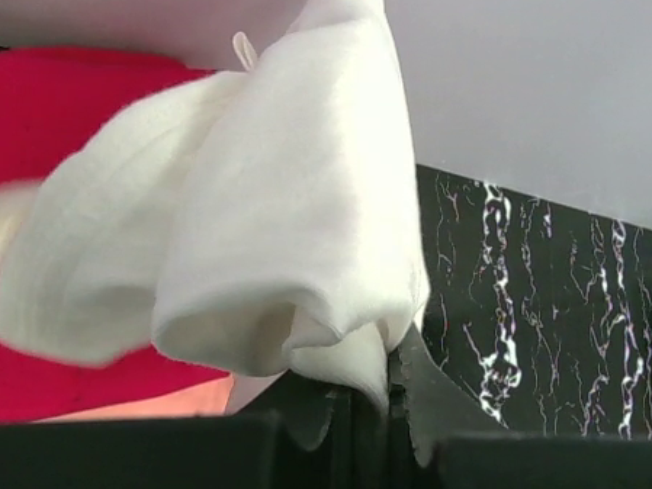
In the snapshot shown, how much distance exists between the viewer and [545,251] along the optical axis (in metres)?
0.621

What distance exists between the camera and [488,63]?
380 millimetres

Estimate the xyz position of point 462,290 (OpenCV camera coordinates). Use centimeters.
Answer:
(13.7, 4.6, 55.6)

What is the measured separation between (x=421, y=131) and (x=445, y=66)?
108mm

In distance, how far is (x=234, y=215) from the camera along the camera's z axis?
114 mm

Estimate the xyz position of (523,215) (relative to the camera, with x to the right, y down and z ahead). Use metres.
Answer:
(0.221, -0.033, 0.616)

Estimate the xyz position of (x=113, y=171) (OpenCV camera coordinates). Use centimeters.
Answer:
(-5.1, -1.7, 14.2)

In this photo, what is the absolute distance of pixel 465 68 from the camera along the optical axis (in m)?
0.389

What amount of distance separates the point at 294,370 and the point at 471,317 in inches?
19.03

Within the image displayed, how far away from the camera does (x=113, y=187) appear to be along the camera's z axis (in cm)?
14.2

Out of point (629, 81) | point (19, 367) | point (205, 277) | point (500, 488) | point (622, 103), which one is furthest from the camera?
point (622, 103)

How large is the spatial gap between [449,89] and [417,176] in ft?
0.488

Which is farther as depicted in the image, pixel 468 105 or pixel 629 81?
pixel 468 105

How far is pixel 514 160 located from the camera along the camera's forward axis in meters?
0.541

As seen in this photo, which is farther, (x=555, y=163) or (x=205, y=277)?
(x=555, y=163)

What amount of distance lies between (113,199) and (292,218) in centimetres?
5.5

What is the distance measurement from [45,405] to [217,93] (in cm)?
25.0

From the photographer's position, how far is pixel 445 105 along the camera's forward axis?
1.452 ft

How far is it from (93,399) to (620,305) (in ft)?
1.954

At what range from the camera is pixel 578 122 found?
453mm

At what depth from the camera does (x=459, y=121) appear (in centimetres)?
46.9

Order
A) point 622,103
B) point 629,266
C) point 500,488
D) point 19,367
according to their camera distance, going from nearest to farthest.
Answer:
point 500,488
point 19,367
point 622,103
point 629,266

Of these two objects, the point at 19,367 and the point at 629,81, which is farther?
the point at 629,81
